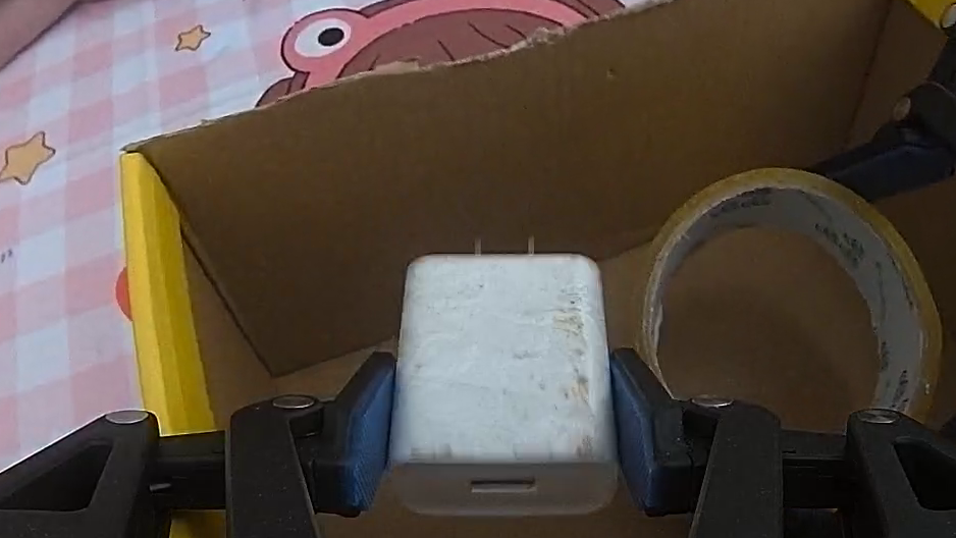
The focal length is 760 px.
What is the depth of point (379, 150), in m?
0.191
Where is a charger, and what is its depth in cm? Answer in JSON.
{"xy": [503, 378], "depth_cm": 13.5}
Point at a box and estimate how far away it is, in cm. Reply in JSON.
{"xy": [507, 133], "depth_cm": 20.4}
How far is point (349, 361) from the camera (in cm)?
25.2
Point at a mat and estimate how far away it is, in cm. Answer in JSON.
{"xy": [28, 93], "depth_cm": 36.2}
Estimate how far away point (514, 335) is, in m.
0.141
